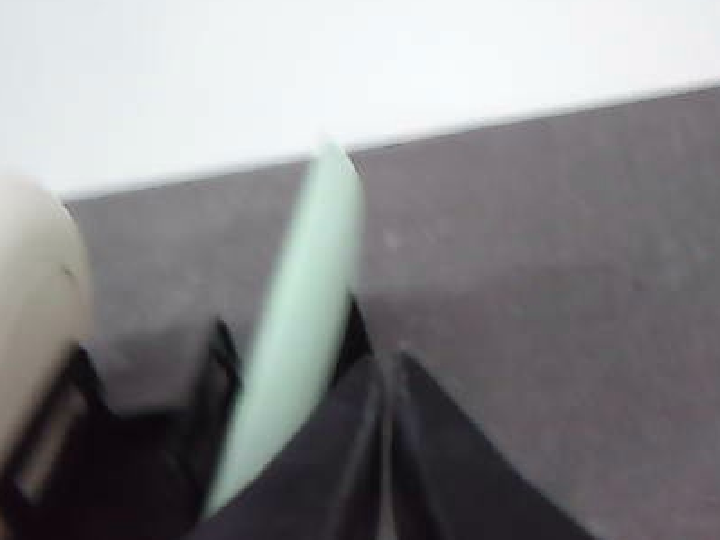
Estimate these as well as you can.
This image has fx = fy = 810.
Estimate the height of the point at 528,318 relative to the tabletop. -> 0.000 m.
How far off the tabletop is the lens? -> 0.323 m.
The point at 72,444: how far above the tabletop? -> 0.026 m.
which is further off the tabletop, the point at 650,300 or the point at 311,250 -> The point at 311,250.
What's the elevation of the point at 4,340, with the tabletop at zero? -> 0.129 m.
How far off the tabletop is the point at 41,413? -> 0.068 m.
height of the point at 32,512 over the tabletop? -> 0.035 m.
